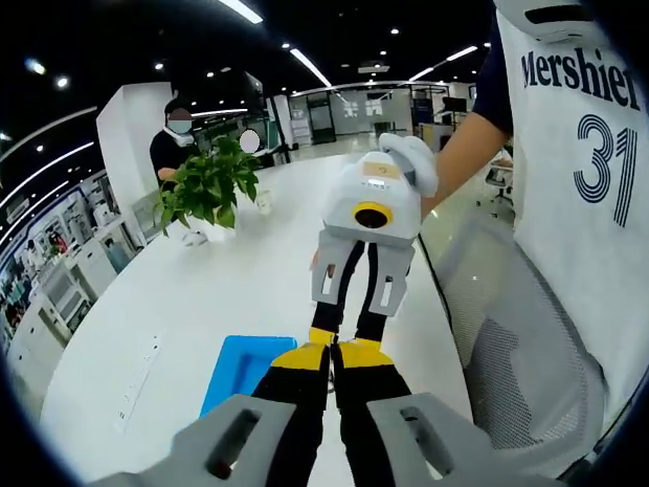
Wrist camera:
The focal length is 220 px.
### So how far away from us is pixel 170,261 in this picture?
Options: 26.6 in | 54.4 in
26.6 in

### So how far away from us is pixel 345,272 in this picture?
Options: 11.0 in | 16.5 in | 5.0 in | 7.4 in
7.4 in

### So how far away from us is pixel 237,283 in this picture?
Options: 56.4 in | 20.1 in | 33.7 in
20.1 in

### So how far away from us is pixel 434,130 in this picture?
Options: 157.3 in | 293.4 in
157.3 in

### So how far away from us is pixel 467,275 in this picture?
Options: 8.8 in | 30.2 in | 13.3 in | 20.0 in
13.3 in

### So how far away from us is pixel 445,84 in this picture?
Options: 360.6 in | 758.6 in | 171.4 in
171.4 in

